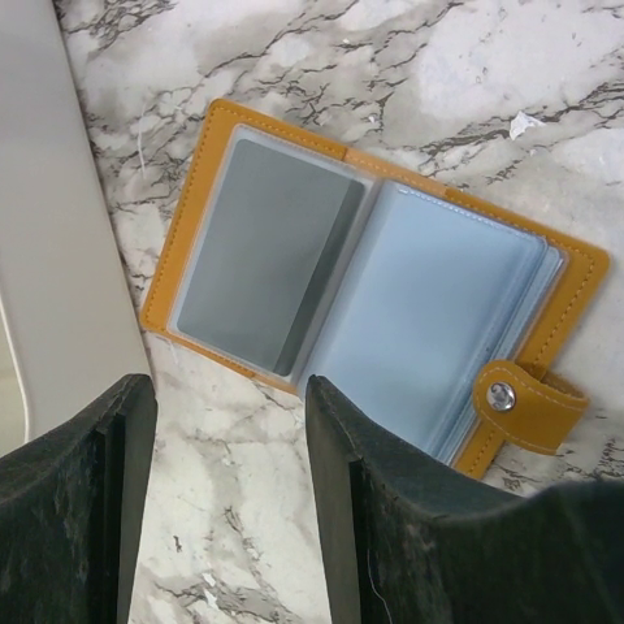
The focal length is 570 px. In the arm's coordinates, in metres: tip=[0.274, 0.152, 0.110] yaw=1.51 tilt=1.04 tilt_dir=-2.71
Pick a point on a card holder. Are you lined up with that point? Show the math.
Card holder: at (346, 273)
Going straight down, the gripper lands at: (376, 361)
Offset right in the image ≈ -0.011 m
Offset up in the image ≈ 0.034 m
Image right, in the arm's axes = (cos(yaw), sin(yaw)) = (cos(1.51), sin(1.51)) = (0.061, 0.998)
Image up, in the arm's axes = (-sin(yaw), cos(yaw)) = (-0.998, 0.061)
Move = offset right * image right + offset up * image up = -0.011 * (0.061, 0.998) + 0.034 * (-0.998, 0.061) = (-0.035, -0.009) m
Goal = tip + move = (0.274, 0.152) + (-0.035, -0.009) = (0.239, 0.143) m
Distance to move = sqrt((-0.035)^2 + (-0.009)^2) = 0.036 m
Lined up (within 0.02 m)? 0.036 >= 0.02, so no
